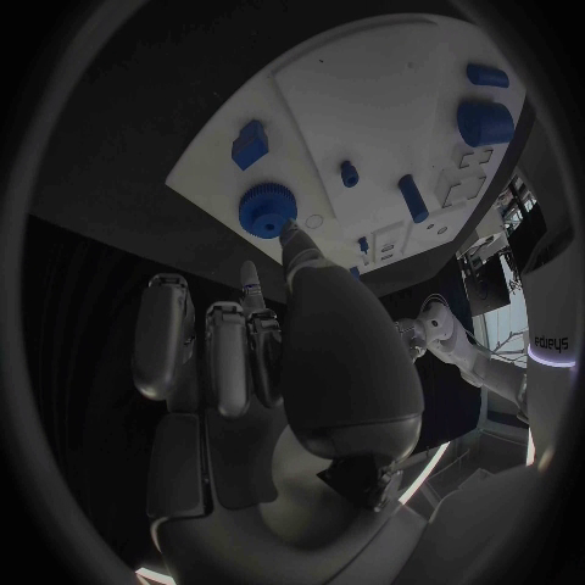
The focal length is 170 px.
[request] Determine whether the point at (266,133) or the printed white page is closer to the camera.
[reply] Not in frame.
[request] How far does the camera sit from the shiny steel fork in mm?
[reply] Can't see any shiny steel fork.
